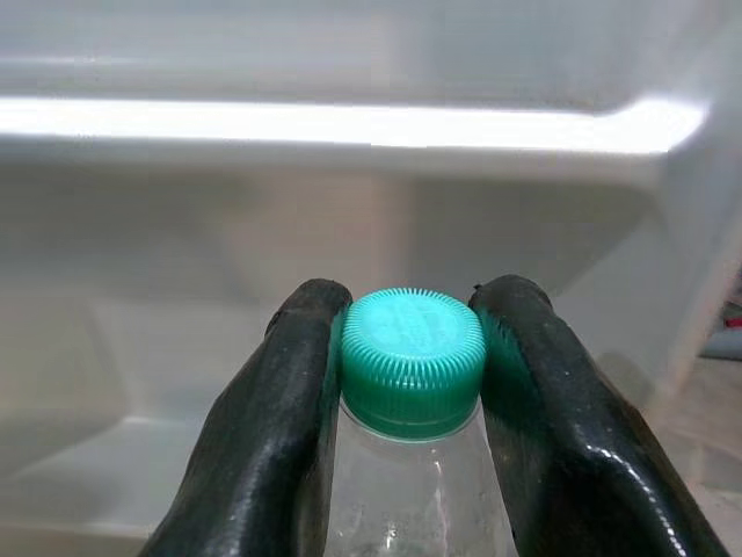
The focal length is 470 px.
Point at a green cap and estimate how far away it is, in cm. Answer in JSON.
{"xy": [413, 342], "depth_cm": 8.3}
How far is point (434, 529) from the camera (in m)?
0.098
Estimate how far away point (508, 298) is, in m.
0.084
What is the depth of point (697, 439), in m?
0.957
